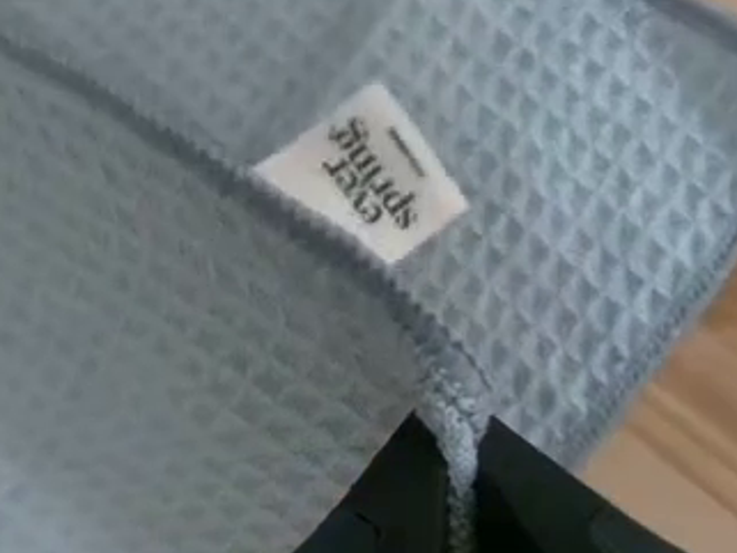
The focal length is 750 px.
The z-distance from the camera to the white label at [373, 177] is 6.6 in.
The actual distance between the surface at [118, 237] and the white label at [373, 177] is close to 2.4 in.
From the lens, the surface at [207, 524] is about 6.4 in away.
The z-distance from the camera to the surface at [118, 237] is 6.9 in.
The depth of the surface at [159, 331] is 6.7 in.
